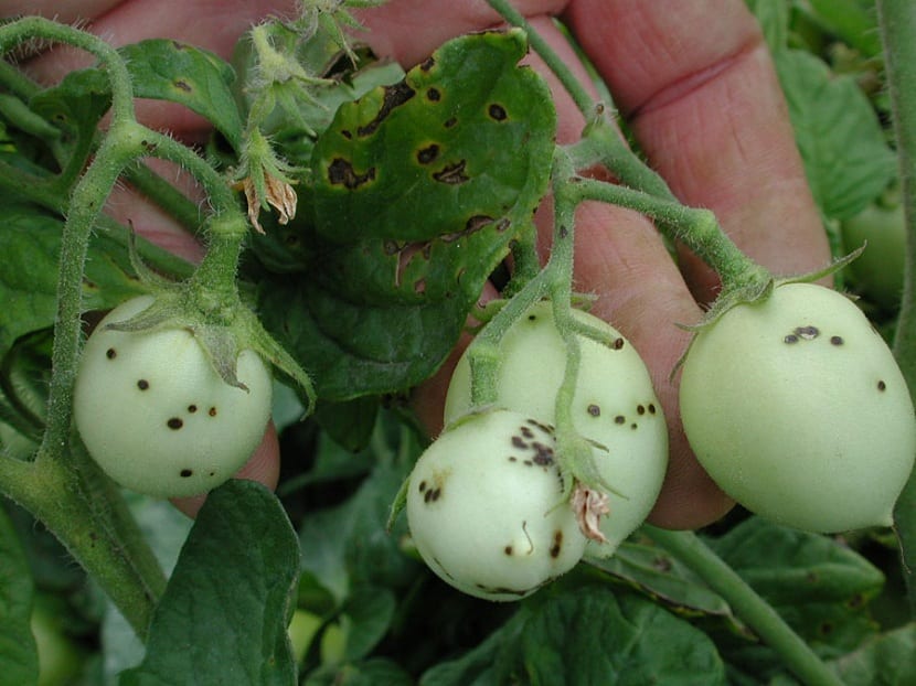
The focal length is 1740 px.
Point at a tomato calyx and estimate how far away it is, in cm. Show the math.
Pixel: (756, 296)
Edge pixels: (670, 375), (864, 247)
Span in the image = √((864 - 670)² + (375 - 247)²) = 232 px
Physical span ≈ 3.6 cm
Distance = focal length · physical span / span in the image = 1740 · 3.6 / 232 = 27.0 cm
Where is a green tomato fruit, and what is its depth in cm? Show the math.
Pixel: (595, 410)
Edge pixels: (511, 329), (659, 490)
Span in the image = √((659 - 511)² + (490 - 329)²) = 219 px
Physical span ≈ 3.4 cm
Distance = focal length · physical span / span in the image = 1740 · 3.4 / 219 = 27.0 cm
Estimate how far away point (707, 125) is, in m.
0.384
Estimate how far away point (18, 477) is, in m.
0.281
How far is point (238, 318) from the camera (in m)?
0.272
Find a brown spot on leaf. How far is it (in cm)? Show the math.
Pixel: (387, 106)
Edge pixels: (361, 135), (407, 85)
Span in the image = √((407 - 361)² + (135 - 85)²) = 68 px
Physical span ≈ 1.1 cm
Distance = focal length · physical span / span in the image = 1740 · 1.1 / 68 = 28.1 cm
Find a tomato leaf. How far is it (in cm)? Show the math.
Pixel: (415, 216)
Edge pixels: (319, 395), (514, 31)
Span in the image = √((514 - 319)² + (395 - 31)²) = 413 px
Physical span ≈ 6.7 cm
Distance = focal length · physical span / span in the image = 1740 · 6.7 / 413 = 28.2 cm
